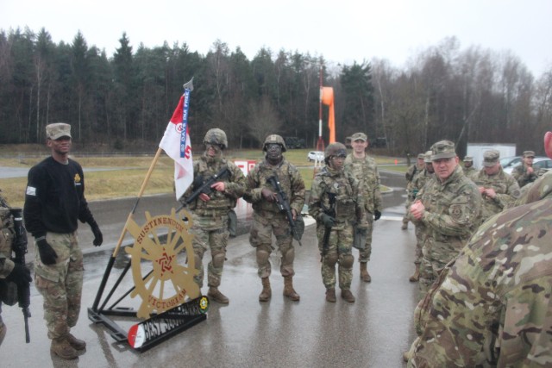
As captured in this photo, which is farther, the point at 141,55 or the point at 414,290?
the point at 141,55

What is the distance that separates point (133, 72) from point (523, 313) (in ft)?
203

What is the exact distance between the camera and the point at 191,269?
479cm

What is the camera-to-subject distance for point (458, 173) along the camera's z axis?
4.05 meters

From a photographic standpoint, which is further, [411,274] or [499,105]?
[499,105]

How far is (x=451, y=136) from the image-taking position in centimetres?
5081

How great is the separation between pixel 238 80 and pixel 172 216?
58605 millimetres

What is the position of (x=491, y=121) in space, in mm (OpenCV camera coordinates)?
(27417, -8022, 50781)

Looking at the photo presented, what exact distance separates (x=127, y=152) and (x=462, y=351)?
46504 millimetres

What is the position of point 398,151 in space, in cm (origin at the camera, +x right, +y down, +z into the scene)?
(1578, -421, 5119)

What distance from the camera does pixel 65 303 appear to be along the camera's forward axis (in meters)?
3.78

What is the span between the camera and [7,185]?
13961 millimetres

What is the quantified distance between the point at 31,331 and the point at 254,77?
63.5 metres

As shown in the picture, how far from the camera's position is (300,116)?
6550 cm

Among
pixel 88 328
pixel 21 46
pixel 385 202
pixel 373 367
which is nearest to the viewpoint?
pixel 373 367

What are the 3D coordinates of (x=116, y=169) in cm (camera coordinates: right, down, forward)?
(-946, -87, 2370)

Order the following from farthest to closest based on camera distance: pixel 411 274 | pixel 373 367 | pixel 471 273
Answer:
pixel 411 274 → pixel 373 367 → pixel 471 273

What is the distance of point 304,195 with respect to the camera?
5.67 metres

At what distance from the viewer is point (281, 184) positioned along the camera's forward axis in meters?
5.62

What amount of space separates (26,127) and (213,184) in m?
53.2

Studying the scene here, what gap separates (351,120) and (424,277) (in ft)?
209

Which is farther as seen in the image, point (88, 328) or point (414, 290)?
point (414, 290)

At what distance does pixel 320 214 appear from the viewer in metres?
5.32
